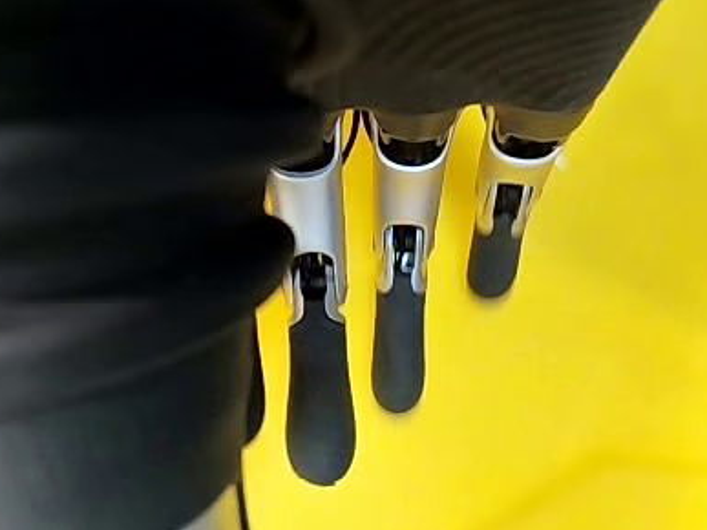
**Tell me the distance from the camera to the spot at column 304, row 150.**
6.6cm.

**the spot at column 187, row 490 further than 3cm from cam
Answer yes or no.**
Yes.

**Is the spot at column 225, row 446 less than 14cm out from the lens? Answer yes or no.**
Yes.

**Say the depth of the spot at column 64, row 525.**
5.4cm.

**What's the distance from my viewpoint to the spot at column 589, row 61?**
7.3cm.

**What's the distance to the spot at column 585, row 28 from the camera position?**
6.6cm.

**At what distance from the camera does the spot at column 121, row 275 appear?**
5.2cm.

